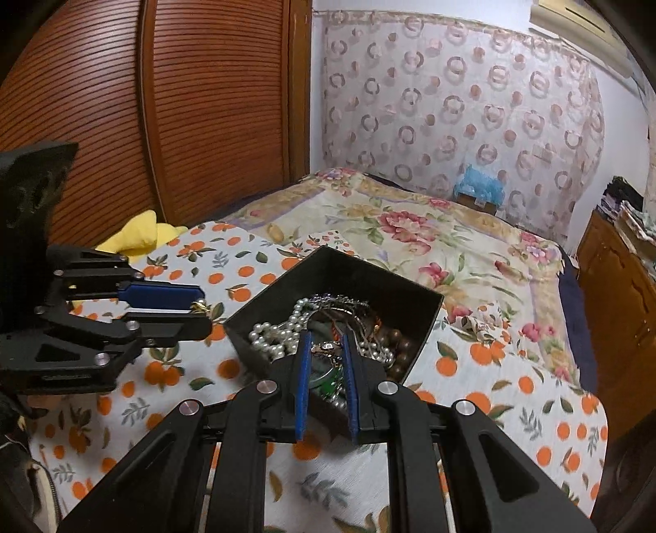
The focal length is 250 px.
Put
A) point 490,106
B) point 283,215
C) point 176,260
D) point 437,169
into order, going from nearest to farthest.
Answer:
point 176,260, point 283,215, point 490,106, point 437,169

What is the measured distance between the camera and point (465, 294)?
672 millimetres

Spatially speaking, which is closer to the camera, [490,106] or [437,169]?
[490,106]

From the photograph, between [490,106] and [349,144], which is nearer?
[490,106]

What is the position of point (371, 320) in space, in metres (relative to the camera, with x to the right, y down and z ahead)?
(0.042, 0.041, 0.235)

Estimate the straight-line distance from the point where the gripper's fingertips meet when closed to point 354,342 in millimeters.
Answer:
23

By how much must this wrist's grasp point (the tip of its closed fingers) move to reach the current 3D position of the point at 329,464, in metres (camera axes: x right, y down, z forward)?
(0.001, 0.099, 0.016)

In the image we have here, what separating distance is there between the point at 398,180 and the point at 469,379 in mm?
1993

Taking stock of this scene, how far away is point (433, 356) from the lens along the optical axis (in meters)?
0.21

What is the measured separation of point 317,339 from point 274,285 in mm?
61

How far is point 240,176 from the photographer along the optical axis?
1.03 meters

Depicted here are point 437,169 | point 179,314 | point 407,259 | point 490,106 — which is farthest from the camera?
point 437,169

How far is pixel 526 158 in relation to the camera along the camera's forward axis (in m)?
1.23

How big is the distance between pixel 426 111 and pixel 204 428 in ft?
6.73

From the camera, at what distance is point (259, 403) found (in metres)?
0.07

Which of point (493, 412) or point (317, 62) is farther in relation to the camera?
point (317, 62)

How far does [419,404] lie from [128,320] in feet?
0.46

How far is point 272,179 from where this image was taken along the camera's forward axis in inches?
48.01

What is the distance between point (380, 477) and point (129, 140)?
101.2 cm

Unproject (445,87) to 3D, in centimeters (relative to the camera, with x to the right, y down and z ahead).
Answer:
(85.0, -135.4, 128.5)

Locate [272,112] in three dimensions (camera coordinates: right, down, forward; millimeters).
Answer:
(-263, -784, 1008)

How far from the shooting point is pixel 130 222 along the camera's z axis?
0.52 metres

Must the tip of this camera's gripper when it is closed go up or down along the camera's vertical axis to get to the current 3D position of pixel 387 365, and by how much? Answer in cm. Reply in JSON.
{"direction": "down", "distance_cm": 3.6}

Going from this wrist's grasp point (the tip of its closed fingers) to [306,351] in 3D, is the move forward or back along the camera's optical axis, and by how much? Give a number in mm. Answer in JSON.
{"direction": "back", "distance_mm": 26}

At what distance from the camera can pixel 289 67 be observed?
918 mm

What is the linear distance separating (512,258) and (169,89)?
57.12 inches

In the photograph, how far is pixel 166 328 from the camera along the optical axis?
0.12 meters
